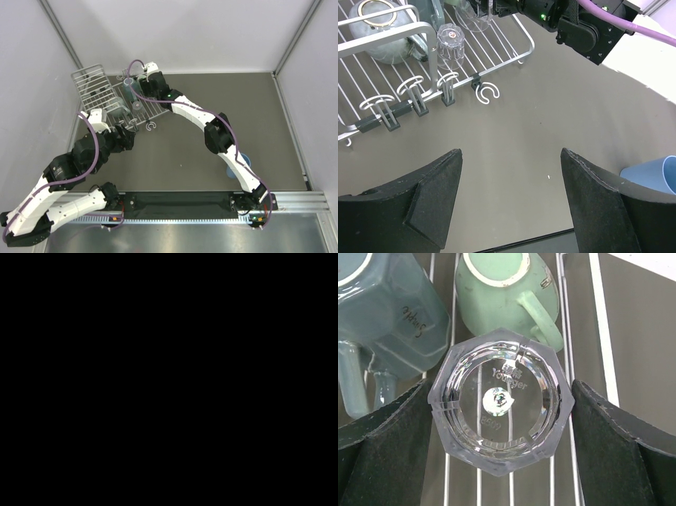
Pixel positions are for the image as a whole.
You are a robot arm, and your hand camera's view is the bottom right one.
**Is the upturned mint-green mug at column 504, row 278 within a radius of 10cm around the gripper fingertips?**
yes

